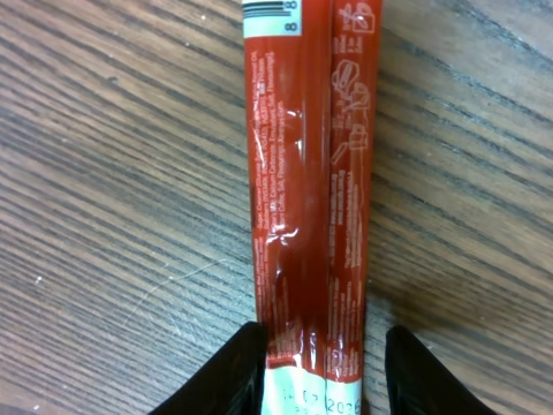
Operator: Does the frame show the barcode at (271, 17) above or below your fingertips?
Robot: Above.
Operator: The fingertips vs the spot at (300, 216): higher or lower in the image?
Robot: Lower.
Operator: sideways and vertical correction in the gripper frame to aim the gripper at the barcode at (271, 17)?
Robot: Left: 11 millimeters and up: 74 millimeters.
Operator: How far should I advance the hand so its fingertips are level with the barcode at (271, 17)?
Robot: Approximately 11 millimeters.
